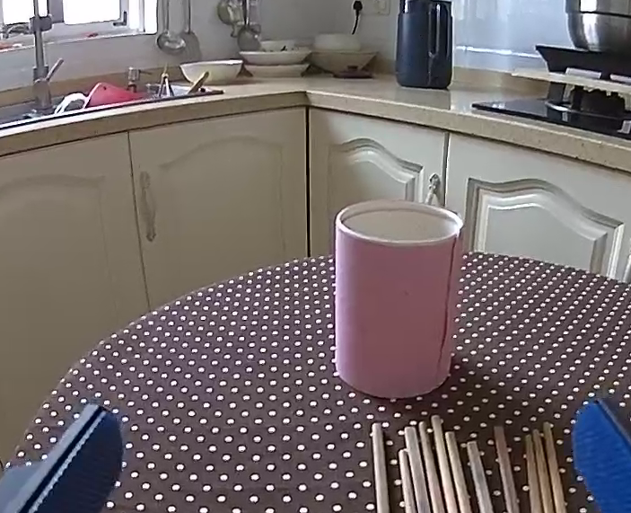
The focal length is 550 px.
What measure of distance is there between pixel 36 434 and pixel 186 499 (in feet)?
0.393

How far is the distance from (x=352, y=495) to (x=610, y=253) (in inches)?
26.51

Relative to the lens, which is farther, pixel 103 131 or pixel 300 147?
pixel 300 147

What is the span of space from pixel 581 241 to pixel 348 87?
738mm

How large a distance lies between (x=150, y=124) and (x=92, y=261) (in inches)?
11.52

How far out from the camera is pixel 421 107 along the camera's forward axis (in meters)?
0.995

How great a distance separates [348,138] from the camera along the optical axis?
1.179m

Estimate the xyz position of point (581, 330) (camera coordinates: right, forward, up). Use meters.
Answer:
(0.224, 0.424, -0.063)

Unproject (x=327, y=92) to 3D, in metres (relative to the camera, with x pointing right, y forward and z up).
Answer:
(0.024, 1.198, 0.366)

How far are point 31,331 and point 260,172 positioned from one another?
23.84 inches

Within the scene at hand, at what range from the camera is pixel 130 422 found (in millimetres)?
332

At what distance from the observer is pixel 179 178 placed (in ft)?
3.613

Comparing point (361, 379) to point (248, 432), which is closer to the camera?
point (248, 432)

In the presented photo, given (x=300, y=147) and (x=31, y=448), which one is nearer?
(x=31, y=448)

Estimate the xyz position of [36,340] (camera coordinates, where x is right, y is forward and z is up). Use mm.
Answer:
(-558, 990, -168)

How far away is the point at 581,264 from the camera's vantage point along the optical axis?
0.820 meters

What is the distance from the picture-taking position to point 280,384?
37.5cm

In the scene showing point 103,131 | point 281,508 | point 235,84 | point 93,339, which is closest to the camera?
point 281,508

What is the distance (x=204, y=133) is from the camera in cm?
110.9

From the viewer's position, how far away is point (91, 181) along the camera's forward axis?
98.0 centimetres

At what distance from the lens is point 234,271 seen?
126.5cm

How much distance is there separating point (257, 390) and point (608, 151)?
0.644m

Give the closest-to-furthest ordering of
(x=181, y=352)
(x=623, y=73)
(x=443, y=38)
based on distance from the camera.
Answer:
(x=181, y=352), (x=623, y=73), (x=443, y=38)
